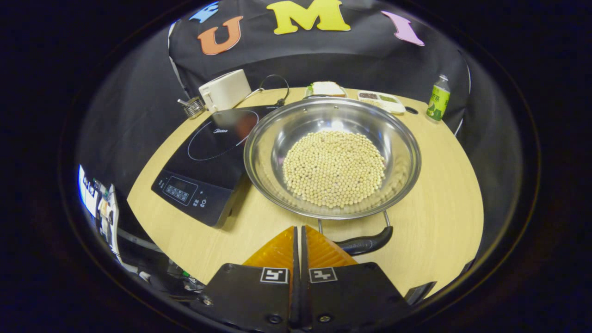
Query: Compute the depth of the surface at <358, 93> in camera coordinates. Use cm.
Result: 44.9 centimetres.
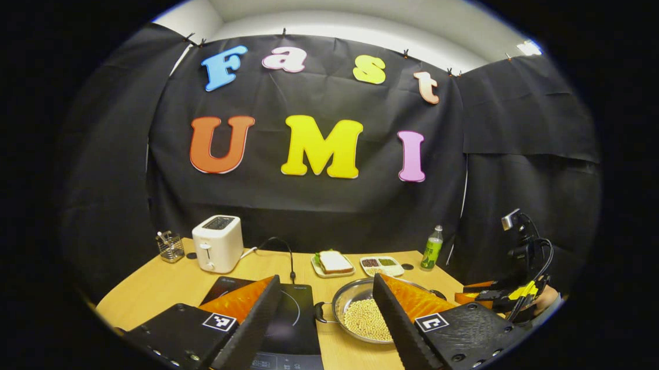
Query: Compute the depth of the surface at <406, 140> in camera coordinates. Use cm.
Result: 87.0 centimetres.
